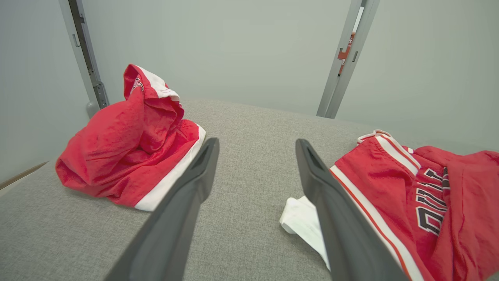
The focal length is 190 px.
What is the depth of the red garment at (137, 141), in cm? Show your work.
Real span ≈ 15.4 cm
Edge pixels: (94, 196), (176, 93)
Apparent span = √((176 - 94)² + (196 - 93)²) = 132 px
Distance = focal length × real span / apparent span = 190 × 15.4 / 132 = 22.2 cm
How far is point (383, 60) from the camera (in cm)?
63.3
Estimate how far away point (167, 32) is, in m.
0.692
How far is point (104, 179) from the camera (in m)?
0.197
